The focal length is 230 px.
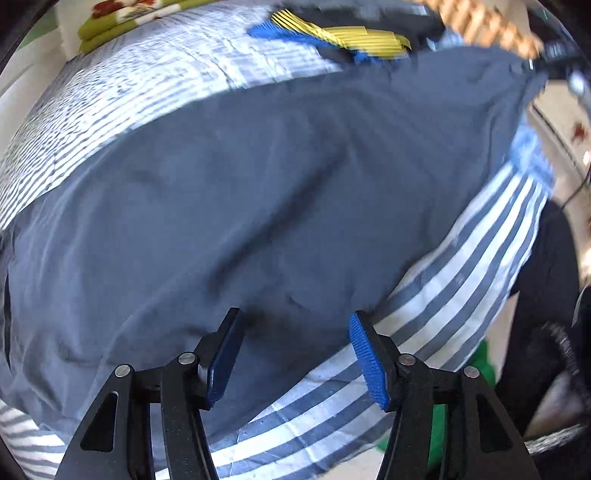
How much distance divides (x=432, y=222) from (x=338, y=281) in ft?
0.291

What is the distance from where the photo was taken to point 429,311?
0.126 meters

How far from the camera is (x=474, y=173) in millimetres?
179

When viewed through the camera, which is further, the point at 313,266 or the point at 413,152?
the point at 413,152

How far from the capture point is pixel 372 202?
15.1cm

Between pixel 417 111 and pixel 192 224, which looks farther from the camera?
pixel 417 111

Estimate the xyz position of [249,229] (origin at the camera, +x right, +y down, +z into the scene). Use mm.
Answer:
(-27, -6, 134)

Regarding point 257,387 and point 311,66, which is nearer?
point 257,387

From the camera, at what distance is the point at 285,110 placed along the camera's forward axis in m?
0.181

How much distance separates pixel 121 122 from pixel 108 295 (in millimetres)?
194

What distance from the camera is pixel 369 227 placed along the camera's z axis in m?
0.143

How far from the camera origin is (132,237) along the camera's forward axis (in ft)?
0.424

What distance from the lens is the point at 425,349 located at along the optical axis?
11.6 centimetres

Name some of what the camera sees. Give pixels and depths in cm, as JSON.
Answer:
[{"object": "grey-blue pants", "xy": [258, 206], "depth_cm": 14.1}, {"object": "striped bed sheet", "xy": [465, 267], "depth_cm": 14.0}]

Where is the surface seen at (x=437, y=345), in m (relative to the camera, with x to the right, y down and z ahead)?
(0.091, 0.066, 0.117)

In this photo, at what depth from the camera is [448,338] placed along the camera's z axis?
0.120 metres

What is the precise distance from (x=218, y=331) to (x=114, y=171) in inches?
6.48

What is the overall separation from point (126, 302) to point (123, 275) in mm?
19
